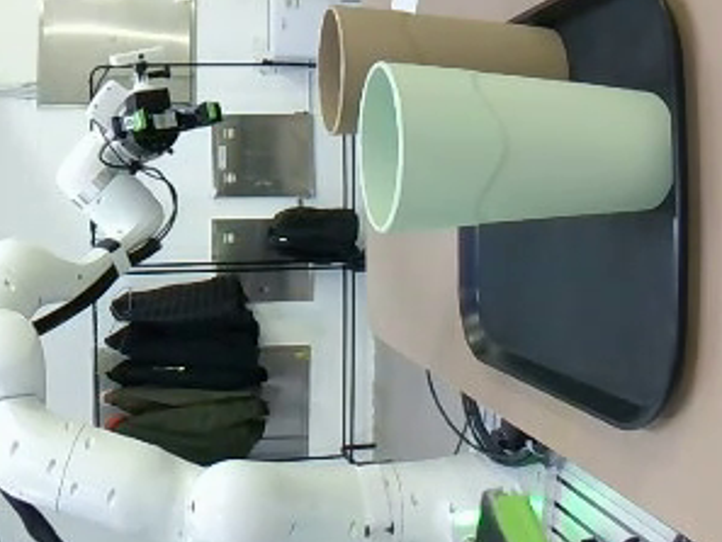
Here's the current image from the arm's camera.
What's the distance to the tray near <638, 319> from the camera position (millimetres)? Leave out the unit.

496

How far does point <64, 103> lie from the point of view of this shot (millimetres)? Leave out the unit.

4301

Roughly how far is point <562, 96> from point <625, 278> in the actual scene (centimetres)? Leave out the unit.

12.8

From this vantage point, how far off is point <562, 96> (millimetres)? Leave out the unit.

436

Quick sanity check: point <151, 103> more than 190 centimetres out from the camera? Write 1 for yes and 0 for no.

0

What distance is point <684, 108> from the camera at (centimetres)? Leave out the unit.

43.9

